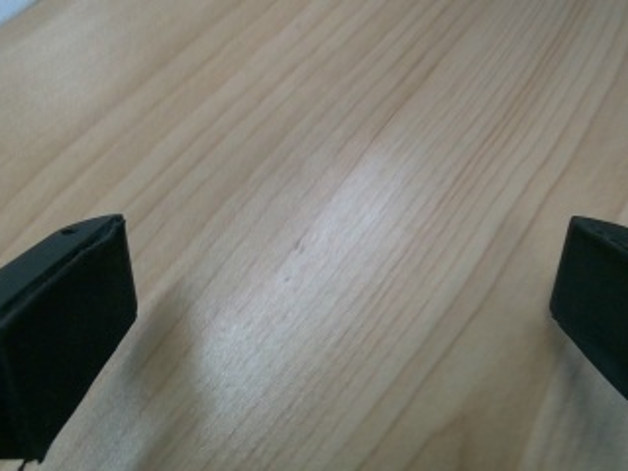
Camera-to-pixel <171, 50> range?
0.145 meters
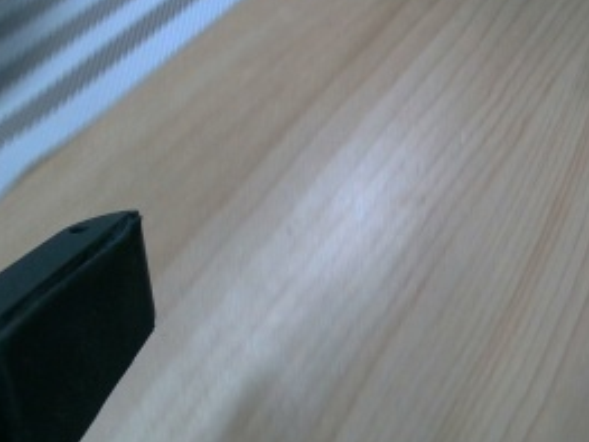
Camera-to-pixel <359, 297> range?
0.156 meters
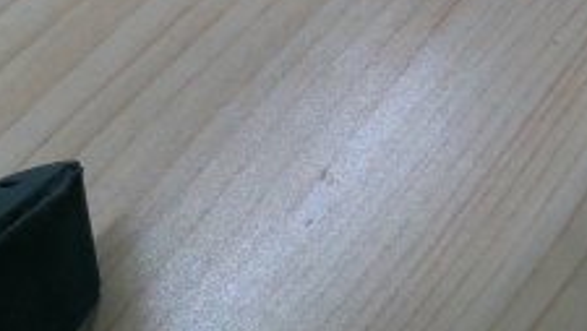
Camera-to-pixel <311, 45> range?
0.117 meters
